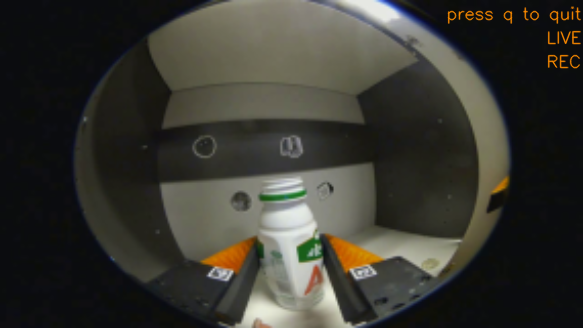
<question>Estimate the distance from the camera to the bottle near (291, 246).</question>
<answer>Roughly 9.4 centimeters</answer>
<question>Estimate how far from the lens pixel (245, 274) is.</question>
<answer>Roughly 6.6 centimeters</answer>
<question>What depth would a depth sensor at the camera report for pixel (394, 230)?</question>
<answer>Roughly 26.0 centimeters</answer>
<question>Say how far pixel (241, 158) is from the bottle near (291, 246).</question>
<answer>Roughly 16.6 centimeters</answer>
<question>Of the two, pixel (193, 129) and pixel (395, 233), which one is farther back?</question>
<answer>Pixel (395, 233)</answer>
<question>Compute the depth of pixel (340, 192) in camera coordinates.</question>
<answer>Roughly 26.4 centimeters</answer>
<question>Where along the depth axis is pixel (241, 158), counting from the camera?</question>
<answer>Roughly 21.7 centimeters</answer>
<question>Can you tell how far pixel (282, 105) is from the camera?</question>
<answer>Roughly 24.6 centimeters</answer>
